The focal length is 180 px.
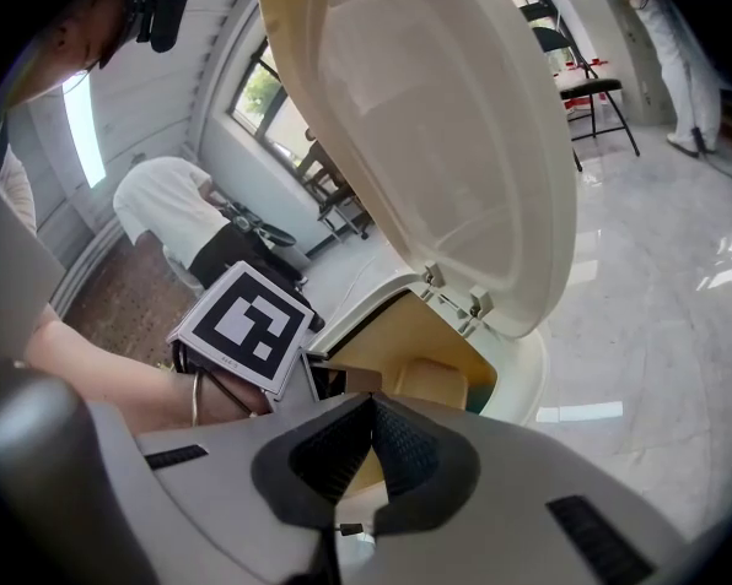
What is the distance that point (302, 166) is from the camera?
215.1 centimetres

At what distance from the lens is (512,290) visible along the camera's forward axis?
3.51 inches

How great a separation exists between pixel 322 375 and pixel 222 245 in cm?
101.8

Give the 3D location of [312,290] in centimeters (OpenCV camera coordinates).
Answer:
(-52.6, -2.6, 179.1)

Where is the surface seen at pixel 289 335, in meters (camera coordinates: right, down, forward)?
(-0.048, 0.026, 0.109)

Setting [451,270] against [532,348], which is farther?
[451,270]

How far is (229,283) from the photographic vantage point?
9.5 centimetres

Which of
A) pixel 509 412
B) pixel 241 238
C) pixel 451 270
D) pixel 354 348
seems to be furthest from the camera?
pixel 241 238

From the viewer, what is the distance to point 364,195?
17.1 cm

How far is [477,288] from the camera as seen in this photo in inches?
4.56

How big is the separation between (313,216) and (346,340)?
2.571m

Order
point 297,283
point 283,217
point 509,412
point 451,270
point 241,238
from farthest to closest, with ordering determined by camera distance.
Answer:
point 283,217
point 297,283
point 241,238
point 451,270
point 509,412

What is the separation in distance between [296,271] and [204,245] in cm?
131.3

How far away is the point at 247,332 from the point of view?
0.093 m

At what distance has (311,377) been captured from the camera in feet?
0.366

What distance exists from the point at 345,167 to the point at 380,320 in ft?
0.609

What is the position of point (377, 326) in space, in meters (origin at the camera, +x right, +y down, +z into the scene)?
(0.016, 0.048, 0.253)

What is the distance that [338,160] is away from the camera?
153mm

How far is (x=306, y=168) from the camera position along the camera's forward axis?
217.4 centimetres

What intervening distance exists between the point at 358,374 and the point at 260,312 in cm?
9.9

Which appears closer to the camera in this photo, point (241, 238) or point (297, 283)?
point (241, 238)

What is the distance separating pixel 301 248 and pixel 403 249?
3.088 meters

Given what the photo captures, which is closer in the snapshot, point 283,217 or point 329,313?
point 329,313
